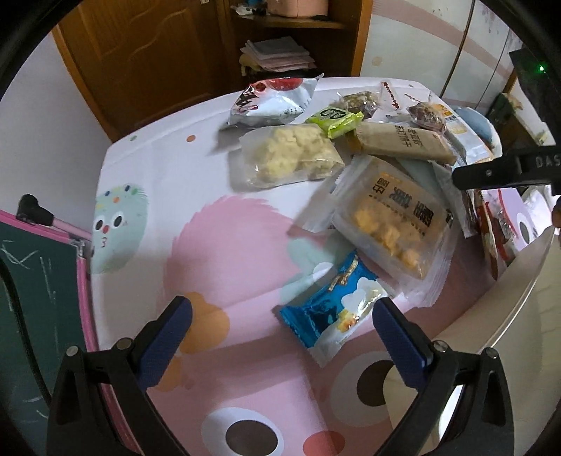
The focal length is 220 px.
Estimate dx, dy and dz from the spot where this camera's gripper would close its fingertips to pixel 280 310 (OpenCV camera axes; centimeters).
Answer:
(0.1, 1.8, 1.9)

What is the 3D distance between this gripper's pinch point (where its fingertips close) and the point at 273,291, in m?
0.033

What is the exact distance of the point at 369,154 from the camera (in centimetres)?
18.8

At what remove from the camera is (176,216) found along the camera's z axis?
0.191m

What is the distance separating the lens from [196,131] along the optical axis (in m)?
0.241

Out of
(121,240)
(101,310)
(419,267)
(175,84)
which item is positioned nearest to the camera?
(419,267)

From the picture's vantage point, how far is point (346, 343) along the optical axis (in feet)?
0.472

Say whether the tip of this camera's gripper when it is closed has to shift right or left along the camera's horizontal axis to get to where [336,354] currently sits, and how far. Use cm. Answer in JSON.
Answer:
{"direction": "right", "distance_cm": 4.4}

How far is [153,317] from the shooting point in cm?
15.4

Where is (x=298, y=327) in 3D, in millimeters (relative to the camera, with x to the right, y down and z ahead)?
(13, 62, 141)

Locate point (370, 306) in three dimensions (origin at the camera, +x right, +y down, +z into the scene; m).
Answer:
(0.064, 0.048, 0.137)

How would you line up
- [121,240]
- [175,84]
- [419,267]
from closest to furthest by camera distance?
[419,267], [121,240], [175,84]

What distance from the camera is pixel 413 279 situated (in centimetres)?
13.1

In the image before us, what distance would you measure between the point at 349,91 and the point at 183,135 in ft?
0.868

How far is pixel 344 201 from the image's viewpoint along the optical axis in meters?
0.156

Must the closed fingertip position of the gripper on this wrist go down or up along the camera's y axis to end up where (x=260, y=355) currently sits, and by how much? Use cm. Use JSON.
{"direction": "down", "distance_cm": 5.2}

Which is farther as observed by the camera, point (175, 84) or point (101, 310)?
point (175, 84)

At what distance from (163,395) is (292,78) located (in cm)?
32.4

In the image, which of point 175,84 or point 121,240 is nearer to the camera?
point 121,240

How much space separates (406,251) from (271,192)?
0.418 feet

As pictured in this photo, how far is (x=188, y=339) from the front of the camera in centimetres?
14.7

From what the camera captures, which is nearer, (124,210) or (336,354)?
(336,354)

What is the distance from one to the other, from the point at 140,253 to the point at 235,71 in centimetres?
125.9

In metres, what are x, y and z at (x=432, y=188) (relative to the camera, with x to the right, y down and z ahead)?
(0.151, -0.048, 0.168)

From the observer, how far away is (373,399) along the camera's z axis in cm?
12.3

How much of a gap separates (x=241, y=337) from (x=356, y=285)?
0.093m

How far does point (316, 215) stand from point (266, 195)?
0.049 metres
